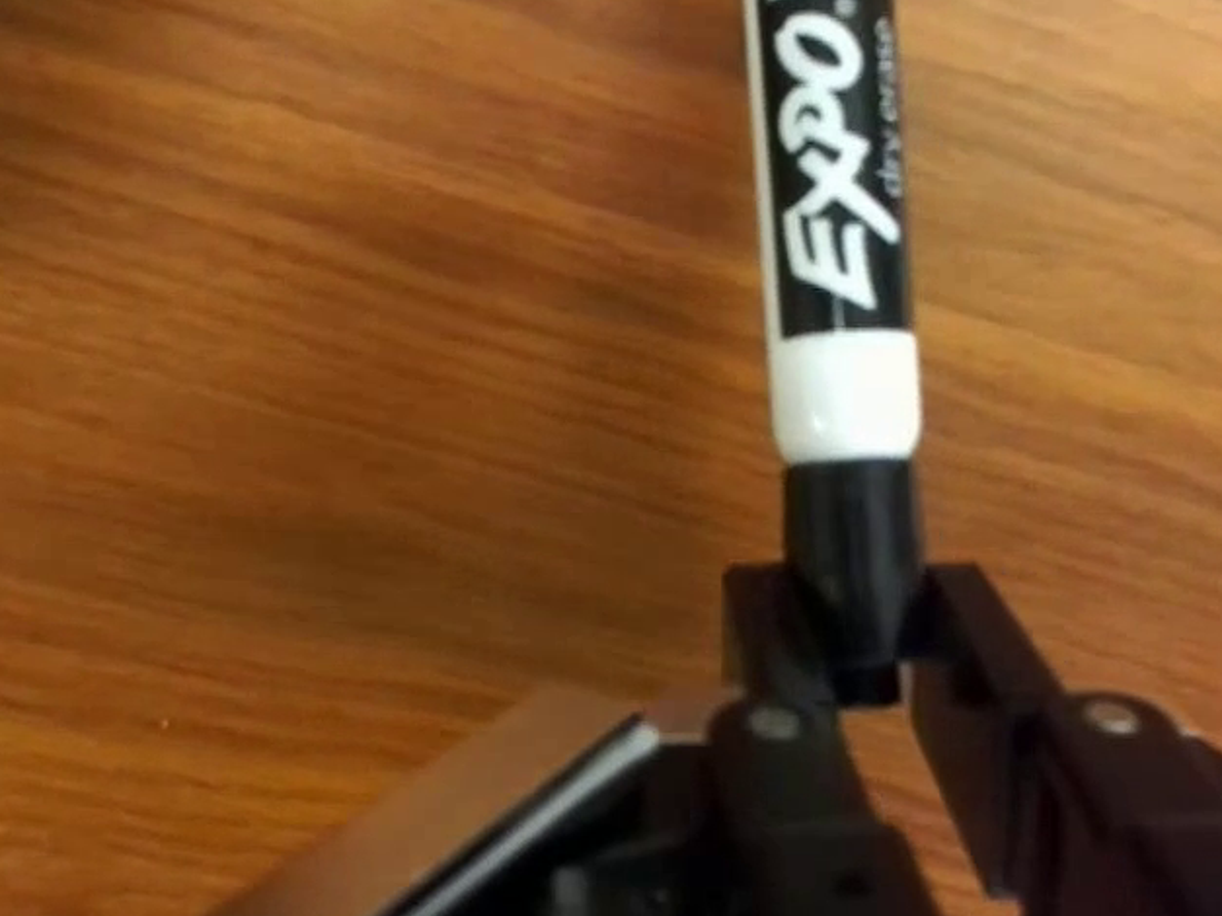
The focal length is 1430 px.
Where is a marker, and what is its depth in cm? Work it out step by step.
Location: (813, 318)
Edges: (760, 251), (904, 242)
Size in the image = √((904 - 760)² + (251 - 242)²) = 144 px
Physical size ≈ 1.6 cm
Depth = focal length · physical size / size in the image = 1430 · 1.6 / 144 = 15.9 cm
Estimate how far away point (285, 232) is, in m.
0.199
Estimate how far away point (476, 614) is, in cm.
21.9
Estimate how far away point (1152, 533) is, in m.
0.219
